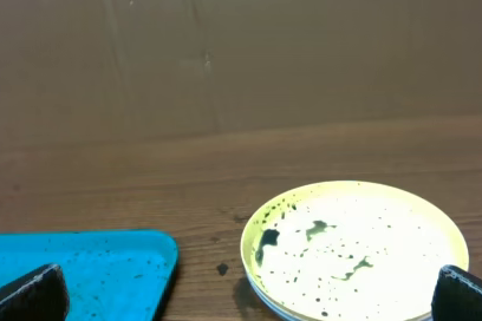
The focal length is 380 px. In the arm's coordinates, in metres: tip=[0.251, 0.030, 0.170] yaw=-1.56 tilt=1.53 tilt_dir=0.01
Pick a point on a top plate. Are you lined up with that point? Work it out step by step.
Top plate: at (353, 247)
Spot straight below the gripper: below the picture
Error right in the picture ≈ 0.069 m
Error up in the picture ≈ 0.200 m
Picture right, in the arm's axes = (cos(yaw), sin(yaw)) = (cos(-1.56), sin(-1.56)) = (0.011, -1.000)
Picture up, in the arm's axes = (-sin(yaw), cos(yaw)) = (1.000, 0.011)
Move = error right · picture right + error up · picture up = 0.069 · (0.011, -1.000) + 0.200 · (1.000, 0.011) = (0.201, -0.067) m
New position = tip + move = (0.251, 0.030) + (0.201, -0.067) = (0.452, -0.037) m
Distance to move = √(0.201² + (-0.067)²) = 0.212 m
Lined up (within 0.02 m)? 0.212 ≥ 0.02, so no
